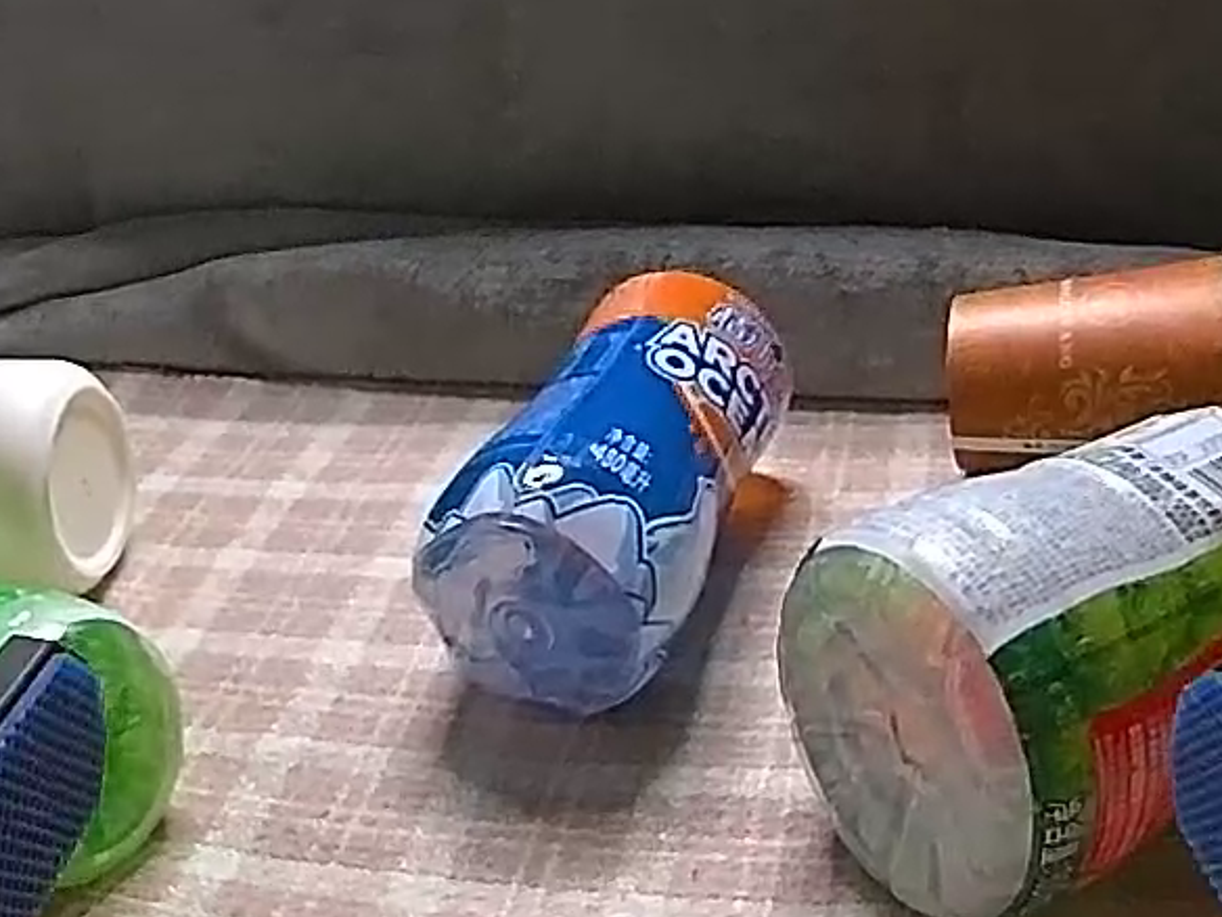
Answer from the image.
Jaw opening for the blue-label bottle, in millimeters? Roughly is fine. Use a full sentence.
To fit around the blue-label bottle, the fingers should spread 59 mm.

Which is more close to camera, the blue-label bottle or the grey blanket-covered ledge? Use a full sentence.
In this photo, of the blue-label bottle and the grey blanket-covered ledge, the one closer to the camera is the blue-label bottle.

Distance between the blue-label bottle at (616, 520) and the grey blanket-covered ledge at (664, 17) please
In millimeters, please. Roughly is fine. Use a full sentence.
A straight line from the blue-label bottle to the grey blanket-covered ledge would be 209 mm long.

